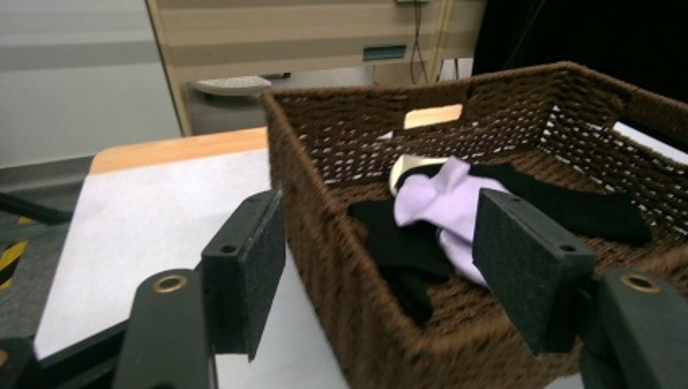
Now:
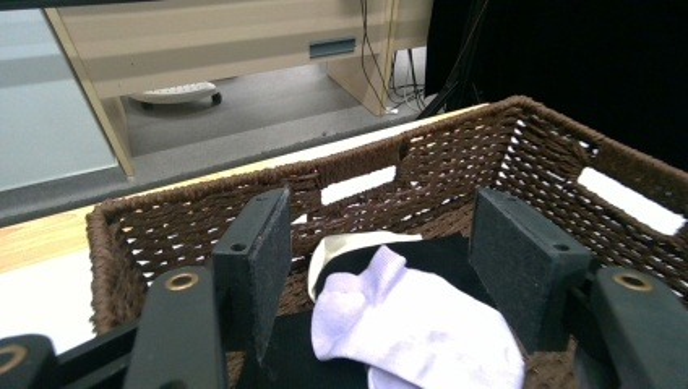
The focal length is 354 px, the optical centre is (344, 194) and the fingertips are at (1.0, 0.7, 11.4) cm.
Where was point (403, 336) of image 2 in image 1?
[466, 213]
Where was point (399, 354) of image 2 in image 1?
[463, 223]
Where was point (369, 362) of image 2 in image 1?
[441, 226]
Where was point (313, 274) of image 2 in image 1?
[394, 177]
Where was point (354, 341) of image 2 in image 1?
[430, 213]
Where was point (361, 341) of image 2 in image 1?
[434, 213]
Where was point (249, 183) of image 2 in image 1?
[359, 95]
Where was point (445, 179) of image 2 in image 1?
[499, 125]
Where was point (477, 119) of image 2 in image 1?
[530, 76]
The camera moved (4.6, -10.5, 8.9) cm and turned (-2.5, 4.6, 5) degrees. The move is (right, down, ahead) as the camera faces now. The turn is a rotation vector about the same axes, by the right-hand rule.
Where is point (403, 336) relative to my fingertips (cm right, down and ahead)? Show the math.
Same point in image 1: (466, 213)
Lens distortion: small
With the camera's turn undone = (466, 213) rotated by (2.5, -4.6, -5) degrees = (435, 188)
Parallax in y = 188 − 336 = -148 px
Pixels from centre = 188 − 194 = -6 px
Depth = (focal length × move down − pixels from centre × move ahead) ÷ parallax = (354 × (-10.5) − (-6) × 8.9) ÷ (-148) = (-3717 − (-53.4)) ÷ (-148) = -3663.6 ÷ (-148) = 24.8 cm
Right of the camera = (x − centre x) × depth ÷ focal length = (403 − 344) × 24.8 ÷ 354 = 4.1 cm
Down from the camera = (y − centre y) × depth ÷ focal length = (336 − 194) × 24.8 ÷ 354 = 9.9 cm
From the fingertips = (right, down, depth) − fingertips = (4.1, 9.9, 24.8) − (1.0, 0.7, 11.4) = (3.1, 9.2, 13.4) cm
Would the fingertips close on that exact spot? no
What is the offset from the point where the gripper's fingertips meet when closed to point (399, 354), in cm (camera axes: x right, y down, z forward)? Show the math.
Same point in image 1: (463, 223)
Lens distortion: small
With the camera's turn undone = (463, 223) rotated by (2.5, -4.6, -5) degrees = (433, 198)
Parallax in y = 198 − 354 = -156 px
Pixels from centre = 198 − 194 = 4 px
Depth = (focal length × move down − pixels from centre × move ahead) ÷ parallax = (354 × (-10.5) − 4 × 8.9) ÷ (-156) = (-3717 − 35.6) ÷ (-156) = -3752.6 ÷ (-156) = 24.1 cm
Right of the camera = (x − centre x) × depth ÷ focal length = (399 − 344) × 24.1 ÷ 354 = 3.7 cm
Down from the camera = (y − centre y) × depth ÷ focal length = (354 − 194) × 24.1 ÷ 354 = 10.9 cm
From the fingertips = (right, down, depth) − fingertips = (3.7, 10.9, 24.1) − (1.0, 0.7, 11.4) = (2.7, 10.2, 12.7) cm
Would the fingertips close on that exact spot? no
